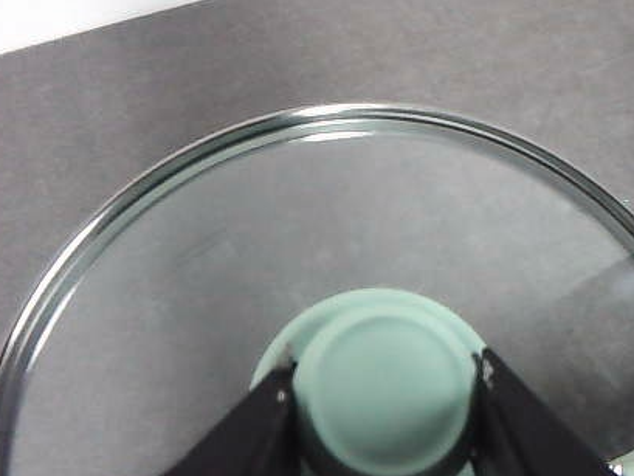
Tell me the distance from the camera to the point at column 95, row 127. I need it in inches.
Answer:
The camera sees the point at column 95, row 127 at a depth of 17.9 in.
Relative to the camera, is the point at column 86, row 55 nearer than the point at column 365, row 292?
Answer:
no
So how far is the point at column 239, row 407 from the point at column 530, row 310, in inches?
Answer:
The 3D distance between the point at column 239, row 407 and the point at column 530, row 310 comes to 12.9 in.
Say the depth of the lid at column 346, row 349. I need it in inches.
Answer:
The lid at column 346, row 349 is at a depth of 4.2 in.
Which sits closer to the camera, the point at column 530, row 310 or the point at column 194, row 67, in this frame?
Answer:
Out of the point at column 530, row 310 and the point at column 194, row 67, closest to the camera is the point at column 530, row 310.
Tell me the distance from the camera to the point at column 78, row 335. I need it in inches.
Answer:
The distance from the camera to the point at column 78, row 335 is 15.9 in.
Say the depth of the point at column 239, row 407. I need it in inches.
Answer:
In camera coordinates, the point at column 239, row 407 has a depth of 4.1 in.
